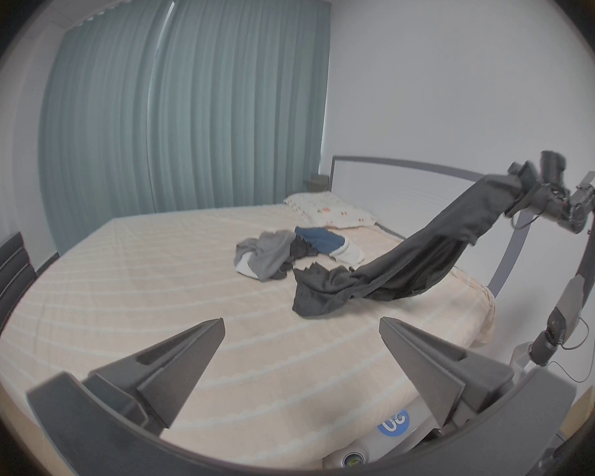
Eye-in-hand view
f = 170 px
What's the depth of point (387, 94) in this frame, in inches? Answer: 32.1 in
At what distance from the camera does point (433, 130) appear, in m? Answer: 0.614 m
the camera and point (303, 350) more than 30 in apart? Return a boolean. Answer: false
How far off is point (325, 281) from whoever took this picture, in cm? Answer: 48.2 cm
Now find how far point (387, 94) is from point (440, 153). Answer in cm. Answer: 56.5 cm
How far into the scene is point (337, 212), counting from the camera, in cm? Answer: 101.1 cm
